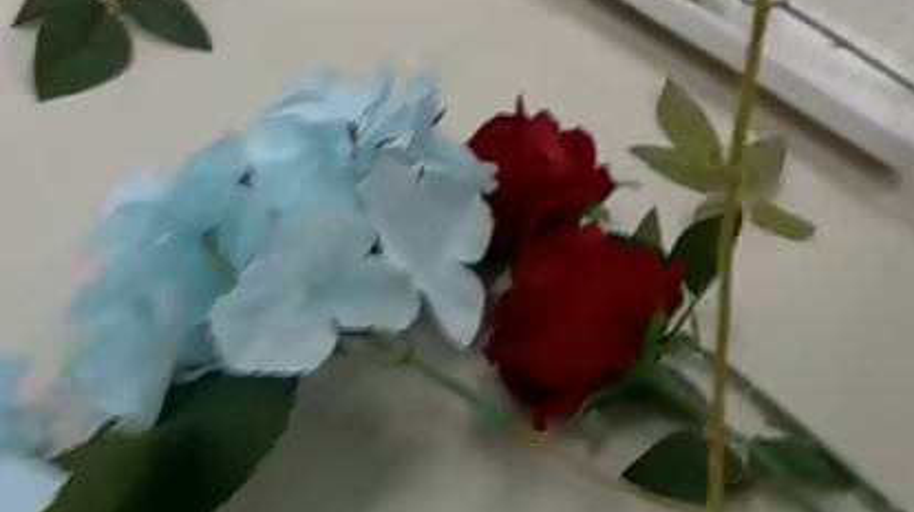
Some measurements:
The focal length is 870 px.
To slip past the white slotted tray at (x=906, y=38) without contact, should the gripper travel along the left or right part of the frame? left
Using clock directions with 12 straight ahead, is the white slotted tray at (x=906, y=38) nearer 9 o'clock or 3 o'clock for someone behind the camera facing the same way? 3 o'clock
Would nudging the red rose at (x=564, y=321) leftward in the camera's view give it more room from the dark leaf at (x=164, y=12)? no
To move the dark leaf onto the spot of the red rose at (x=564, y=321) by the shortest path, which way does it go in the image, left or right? right
